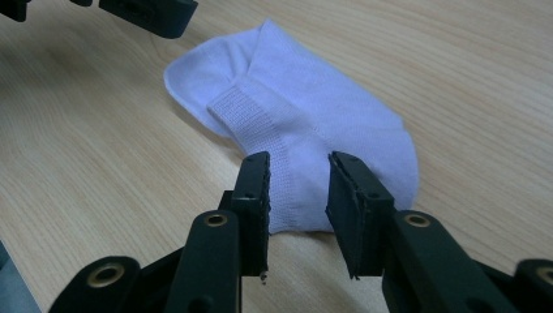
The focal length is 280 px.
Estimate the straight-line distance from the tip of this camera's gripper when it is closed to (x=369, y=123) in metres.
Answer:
0.036

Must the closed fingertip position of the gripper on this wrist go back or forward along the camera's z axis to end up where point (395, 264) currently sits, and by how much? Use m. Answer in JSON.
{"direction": "back", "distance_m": 0.046}

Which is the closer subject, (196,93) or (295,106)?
(295,106)

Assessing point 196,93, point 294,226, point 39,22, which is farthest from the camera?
point 39,22

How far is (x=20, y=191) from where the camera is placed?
139 mm

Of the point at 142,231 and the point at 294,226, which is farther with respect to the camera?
the point at 142,231

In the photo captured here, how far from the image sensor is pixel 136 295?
0.054m

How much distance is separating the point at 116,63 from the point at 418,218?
189mm

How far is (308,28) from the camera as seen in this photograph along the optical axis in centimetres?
18.1

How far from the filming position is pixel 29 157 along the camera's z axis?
0.148 meters

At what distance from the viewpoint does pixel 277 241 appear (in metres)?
0.114

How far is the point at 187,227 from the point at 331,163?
0.073 metres

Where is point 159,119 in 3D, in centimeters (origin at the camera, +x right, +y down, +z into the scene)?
(-6.4, -2.0, 15.5)

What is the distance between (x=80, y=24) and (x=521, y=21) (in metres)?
0.289

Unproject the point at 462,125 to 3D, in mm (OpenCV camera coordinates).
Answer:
(93, -15, 140)

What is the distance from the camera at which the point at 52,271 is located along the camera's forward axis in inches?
4.73

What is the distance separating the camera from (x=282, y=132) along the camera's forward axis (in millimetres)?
116

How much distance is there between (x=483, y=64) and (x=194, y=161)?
0.167 meters

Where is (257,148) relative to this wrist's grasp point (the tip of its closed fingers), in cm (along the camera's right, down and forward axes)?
(-1.7, -1.0, 0.8)

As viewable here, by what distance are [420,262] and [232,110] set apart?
3.24 inches

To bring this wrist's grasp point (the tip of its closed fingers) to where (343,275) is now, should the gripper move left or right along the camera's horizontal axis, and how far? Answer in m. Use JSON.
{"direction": "right", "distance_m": 0.018}

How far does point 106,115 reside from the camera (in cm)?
15.9

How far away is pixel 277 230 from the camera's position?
0.106 meters

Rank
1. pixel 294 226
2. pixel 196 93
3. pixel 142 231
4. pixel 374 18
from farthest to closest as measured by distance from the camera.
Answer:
pixel 374 18
pixel 196 93
pixel 142 231
pixel 294 226

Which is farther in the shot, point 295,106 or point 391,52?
point 391,52

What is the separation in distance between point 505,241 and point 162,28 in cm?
18.2

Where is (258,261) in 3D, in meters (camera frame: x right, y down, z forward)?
(-0.004, 0.027, 0.074)
